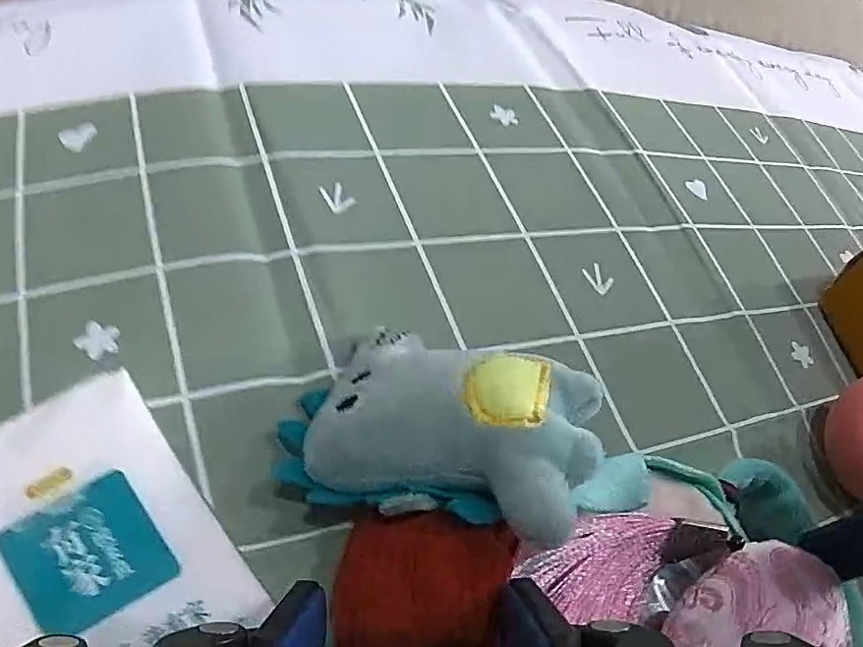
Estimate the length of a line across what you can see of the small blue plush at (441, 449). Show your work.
Real size ≈ 3.9 cm
Edges: (430, 505), (462, 351)
Size in the image = √((462 - 430)² + (505 - 351)²) = 157 px
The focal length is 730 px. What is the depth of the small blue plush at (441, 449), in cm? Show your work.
Distance = focal length × real size / size in the image = 730 × 3.9 / 157 = 18.1 cm
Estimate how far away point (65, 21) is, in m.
0.274
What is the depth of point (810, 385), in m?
0.285
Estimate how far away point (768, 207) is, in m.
0.344
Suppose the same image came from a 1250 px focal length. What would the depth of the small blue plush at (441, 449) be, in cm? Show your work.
Distance = focal length × real size / size in the image = 1250 × 3.9 / 157 = 31.1 cm
